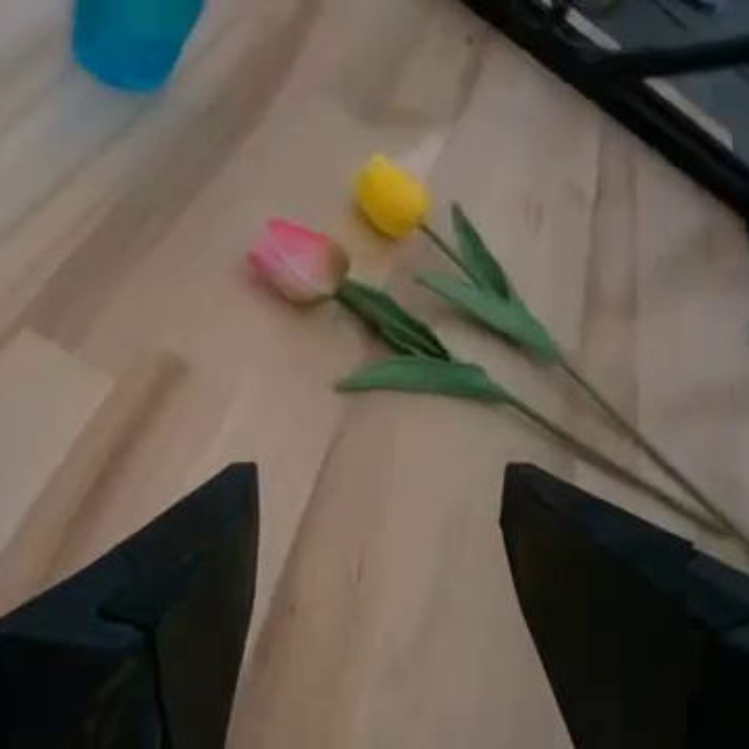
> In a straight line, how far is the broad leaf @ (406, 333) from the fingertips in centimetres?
25.0 centimetres.
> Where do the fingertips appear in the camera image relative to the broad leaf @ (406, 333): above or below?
Below.
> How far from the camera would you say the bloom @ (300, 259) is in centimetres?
32.6 centimetres.
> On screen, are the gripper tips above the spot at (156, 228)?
No.
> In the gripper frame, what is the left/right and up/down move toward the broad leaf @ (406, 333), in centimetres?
3.2 centimetres to the right / 4.2 centimetres down.
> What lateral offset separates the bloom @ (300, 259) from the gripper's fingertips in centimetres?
2.3 centimetres to the left.
